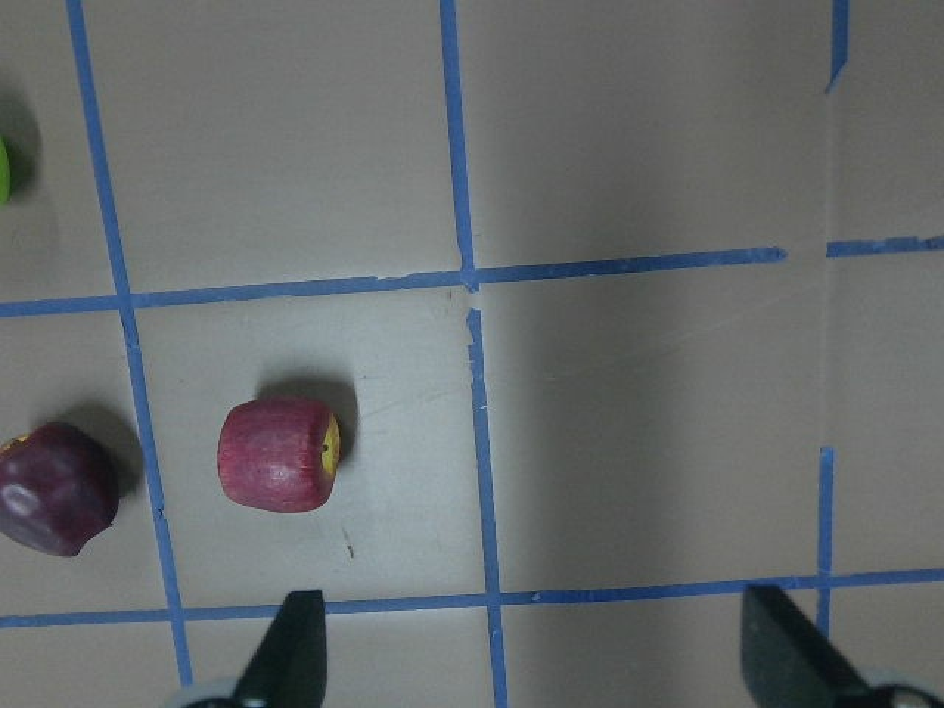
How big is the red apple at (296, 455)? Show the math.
True size ≈ 7.4 cm
Endpoints: (219, 455), (338, 455)
Size in pixels = 338 − 219 = 119 px
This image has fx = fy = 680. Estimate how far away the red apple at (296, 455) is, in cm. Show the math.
Depth = focal length × true size / size in pixels = 680 × 7.4 / 119 = 42.3 cm
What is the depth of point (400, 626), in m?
0.515
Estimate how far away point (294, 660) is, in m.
0.123
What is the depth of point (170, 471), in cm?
49.8
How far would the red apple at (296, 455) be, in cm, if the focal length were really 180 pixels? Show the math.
Depth = focal length × true size / size in pixels = 180 × 7.4 / 119 = 11.2 cm
